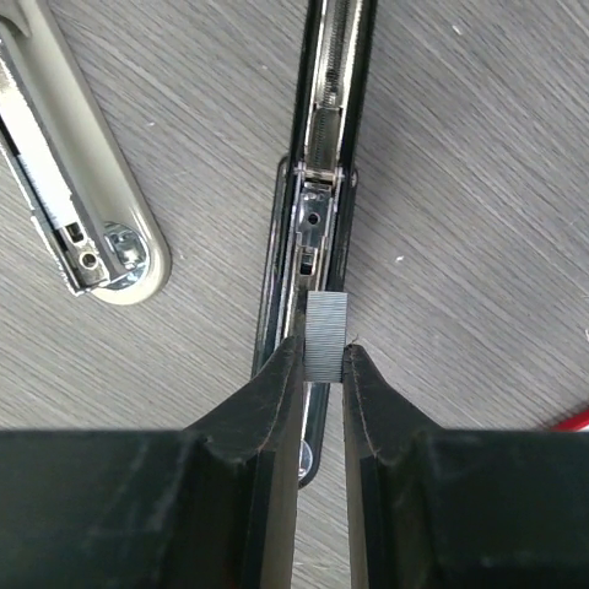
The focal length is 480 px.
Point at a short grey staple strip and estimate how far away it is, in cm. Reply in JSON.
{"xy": [328, 330], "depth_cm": 14.6}
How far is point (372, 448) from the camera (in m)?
0.07
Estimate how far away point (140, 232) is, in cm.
19.1
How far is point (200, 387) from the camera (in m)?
0.22
